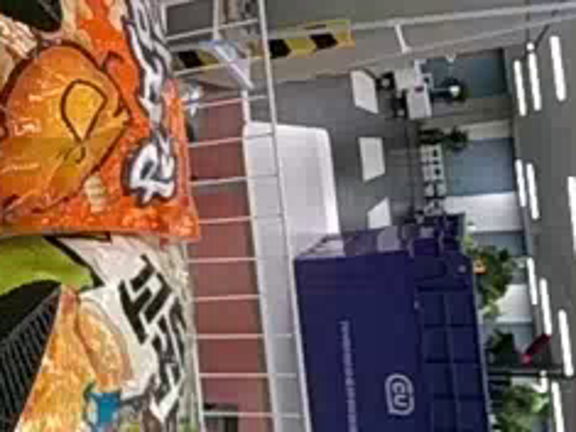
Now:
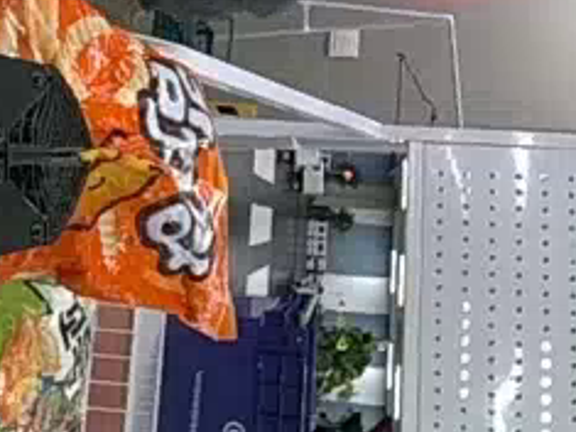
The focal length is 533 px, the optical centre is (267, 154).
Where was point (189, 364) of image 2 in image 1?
[331, 313]
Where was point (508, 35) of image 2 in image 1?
out of view
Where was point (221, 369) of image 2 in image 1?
[370, 315]
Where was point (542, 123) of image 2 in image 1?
out of view
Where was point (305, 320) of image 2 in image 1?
[464, 244]
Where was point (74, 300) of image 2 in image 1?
[144, 260]
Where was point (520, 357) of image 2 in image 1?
out of view
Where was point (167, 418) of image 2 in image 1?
[317, 377]
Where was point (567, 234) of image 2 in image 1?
out of view
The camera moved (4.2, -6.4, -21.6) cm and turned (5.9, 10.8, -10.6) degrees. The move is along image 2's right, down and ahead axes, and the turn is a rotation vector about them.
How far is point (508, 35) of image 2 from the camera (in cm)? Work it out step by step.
In image 1: out of view, so can't triangulate
Estimated depth ≈ 214.1 cm
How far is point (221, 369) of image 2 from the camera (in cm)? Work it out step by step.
In image 1: (370, 315)
Lens distortion: small
With the camera's turn undone = (370, 315) rotated by (-5.9, -10.8, 10.6) degrees = (234, 382)
Shift in x = 234 − 221 = 13 px
Pixels from centre = 234 − 267 = -33 px
Depth = (focal length × move right − pixels from centre × move ahead) ÷ shift = (533 × 4.2 − (-33) × (-21.6)) ÷ 13 = (2238.6 − 712.8) ÷ 13 = 1525.8 ÷ 13 = 117.4 cm
